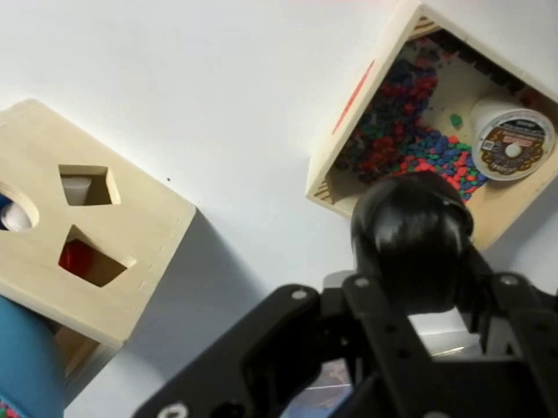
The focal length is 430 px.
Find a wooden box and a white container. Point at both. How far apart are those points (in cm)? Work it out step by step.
Wooden box: pixel (482, 74), depth ≈ 29.3 cm
White container: pixel (513, 129), depth ≈ 26.2 cm
Gap in the image plane ≈ 4.5 cm
Depth gap = 29.3 - 26.2 = 3.1 cm
Straight-line distance = √(gap in the image plane² + depth gap²) = √(4.5² + 3.1²) = 5.5 cm
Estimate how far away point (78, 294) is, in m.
0.23
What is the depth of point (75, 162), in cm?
29.6
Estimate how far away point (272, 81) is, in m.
0.30
